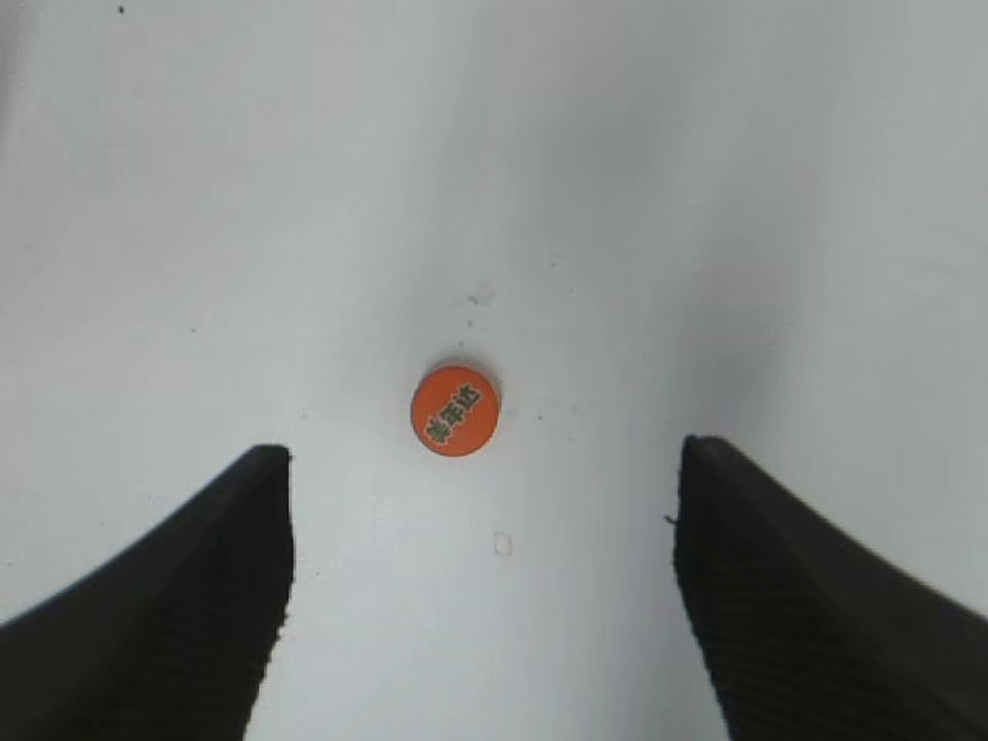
(1) What's the camera's distance to the cap in metres?
Solution: 0.239 metres.
